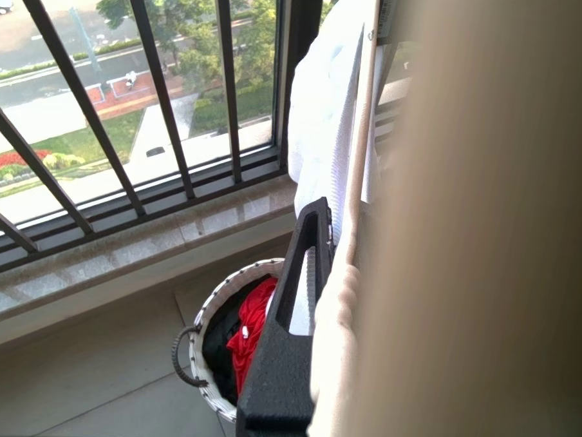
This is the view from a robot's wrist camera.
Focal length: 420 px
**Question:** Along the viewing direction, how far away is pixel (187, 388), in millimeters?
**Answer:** 1165 mm.

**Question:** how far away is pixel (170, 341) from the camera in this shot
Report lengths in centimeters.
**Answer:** 121.6 cm.

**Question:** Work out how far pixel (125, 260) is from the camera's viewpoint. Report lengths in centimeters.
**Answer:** 109.2 cm.

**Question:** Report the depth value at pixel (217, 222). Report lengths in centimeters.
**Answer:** 115.8 cm.

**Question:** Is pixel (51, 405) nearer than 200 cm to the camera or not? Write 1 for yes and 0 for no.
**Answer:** 1

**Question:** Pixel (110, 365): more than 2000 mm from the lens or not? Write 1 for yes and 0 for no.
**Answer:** 0

